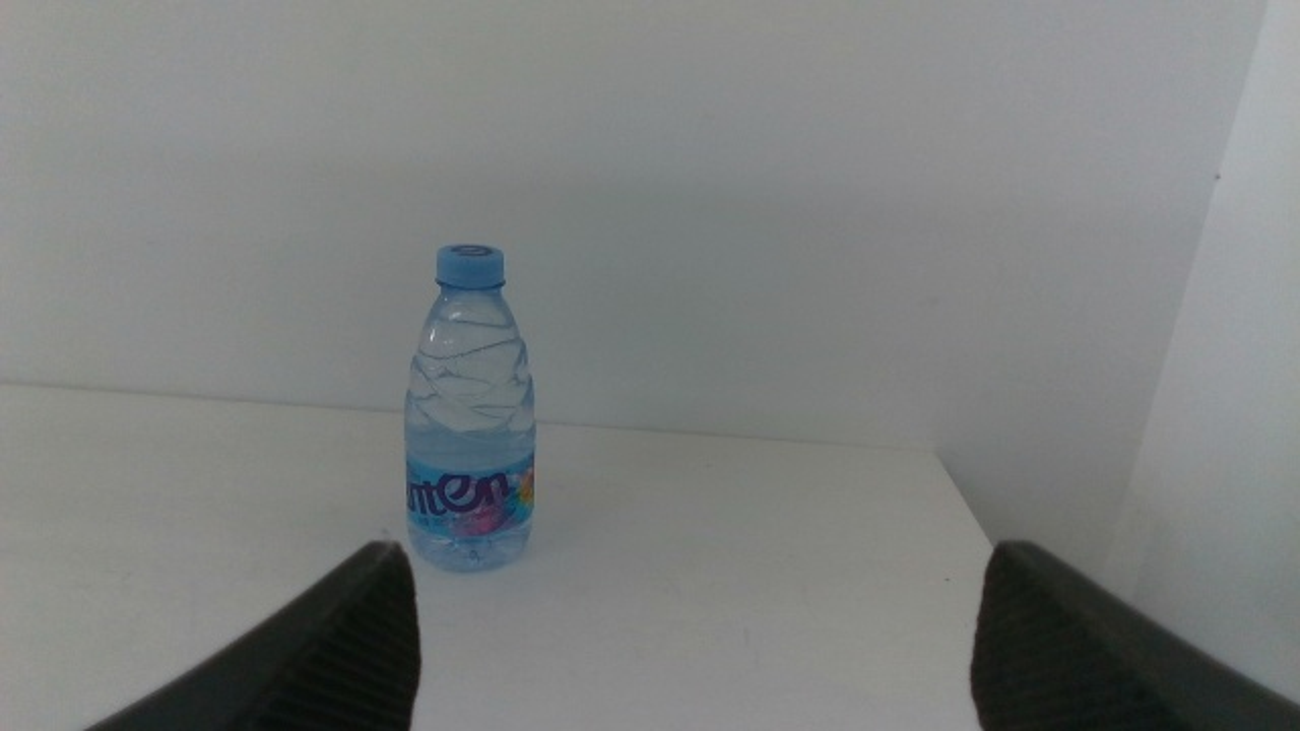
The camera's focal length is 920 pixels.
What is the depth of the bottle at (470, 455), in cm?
46.7
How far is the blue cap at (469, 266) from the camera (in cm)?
42.5
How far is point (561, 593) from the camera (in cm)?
46.0
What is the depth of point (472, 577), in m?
0.464
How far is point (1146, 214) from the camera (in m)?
0.602
